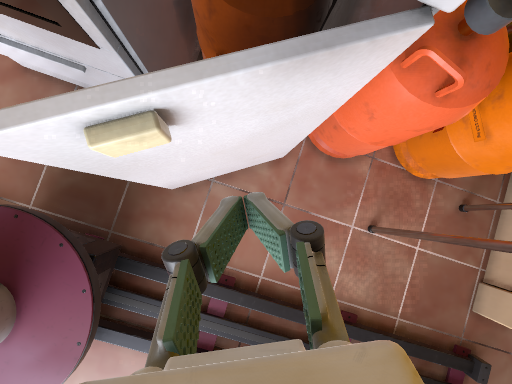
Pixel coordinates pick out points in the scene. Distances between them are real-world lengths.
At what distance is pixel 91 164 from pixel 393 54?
14.02 inches

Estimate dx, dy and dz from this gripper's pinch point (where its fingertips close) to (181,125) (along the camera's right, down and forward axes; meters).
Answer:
(-0.073, -0.087, 0.107)

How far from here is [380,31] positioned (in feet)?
0.667

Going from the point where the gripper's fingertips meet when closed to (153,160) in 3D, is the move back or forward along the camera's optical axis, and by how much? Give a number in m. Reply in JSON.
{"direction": "forward", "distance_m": 0.216}

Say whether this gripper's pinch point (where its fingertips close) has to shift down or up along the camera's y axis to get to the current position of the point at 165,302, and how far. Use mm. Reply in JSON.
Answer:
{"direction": "down", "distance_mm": 24}

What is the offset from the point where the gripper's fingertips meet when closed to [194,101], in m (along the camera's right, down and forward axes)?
(-0.047, -0.095, 0.059)

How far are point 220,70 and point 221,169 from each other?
0.504 metres

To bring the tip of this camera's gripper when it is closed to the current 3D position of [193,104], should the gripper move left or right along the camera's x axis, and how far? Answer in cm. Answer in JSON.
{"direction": "left", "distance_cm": 4.9}

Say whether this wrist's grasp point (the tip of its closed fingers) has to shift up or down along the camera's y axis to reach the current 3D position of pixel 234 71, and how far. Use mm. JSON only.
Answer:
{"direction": "up", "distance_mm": 108}

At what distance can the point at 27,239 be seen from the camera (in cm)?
54.9

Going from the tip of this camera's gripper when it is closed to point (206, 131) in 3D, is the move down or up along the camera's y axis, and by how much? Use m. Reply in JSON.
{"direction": "up", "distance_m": 0.091}

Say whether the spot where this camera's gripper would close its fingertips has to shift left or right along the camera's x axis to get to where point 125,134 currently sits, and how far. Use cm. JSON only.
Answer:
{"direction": "left", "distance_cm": 10.0}

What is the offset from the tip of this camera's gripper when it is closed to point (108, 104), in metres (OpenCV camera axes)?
(-0.102, -0.080, 0.025)

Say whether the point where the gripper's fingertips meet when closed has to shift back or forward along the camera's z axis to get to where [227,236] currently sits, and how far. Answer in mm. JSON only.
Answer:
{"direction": "back", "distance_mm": 19}

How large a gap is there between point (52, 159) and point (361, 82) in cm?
35.1

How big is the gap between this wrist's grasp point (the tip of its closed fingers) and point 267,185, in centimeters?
71.0

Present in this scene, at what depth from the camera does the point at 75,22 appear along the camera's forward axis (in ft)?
1.289

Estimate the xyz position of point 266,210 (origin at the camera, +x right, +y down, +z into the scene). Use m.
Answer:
(0.006, 0.010, 0.136)

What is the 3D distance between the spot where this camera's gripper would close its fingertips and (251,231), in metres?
0.707

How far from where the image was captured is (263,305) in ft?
2.654
